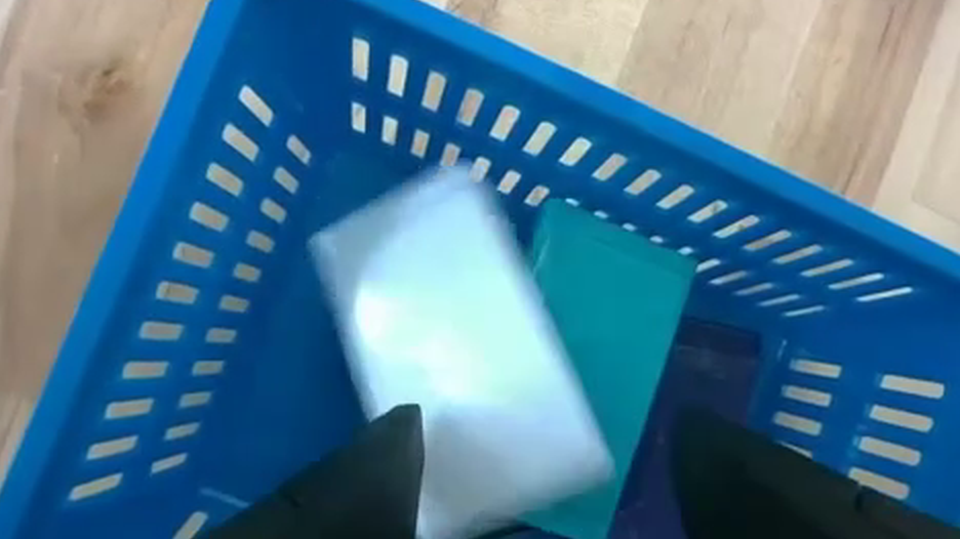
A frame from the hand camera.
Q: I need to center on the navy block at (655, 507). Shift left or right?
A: Pretty sure it's right.
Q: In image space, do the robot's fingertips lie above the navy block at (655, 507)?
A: Yes.
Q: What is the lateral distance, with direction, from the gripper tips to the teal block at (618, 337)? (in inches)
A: 0.6 inches right, roughly.
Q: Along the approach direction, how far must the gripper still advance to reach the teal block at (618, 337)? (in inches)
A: Approximately 1.0 inches.
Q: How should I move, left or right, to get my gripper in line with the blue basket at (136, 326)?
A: Should be left.
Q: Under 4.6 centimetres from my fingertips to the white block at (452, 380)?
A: Yes
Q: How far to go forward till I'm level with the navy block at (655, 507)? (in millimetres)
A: Roughly 30 millimetres ahead of the tips.
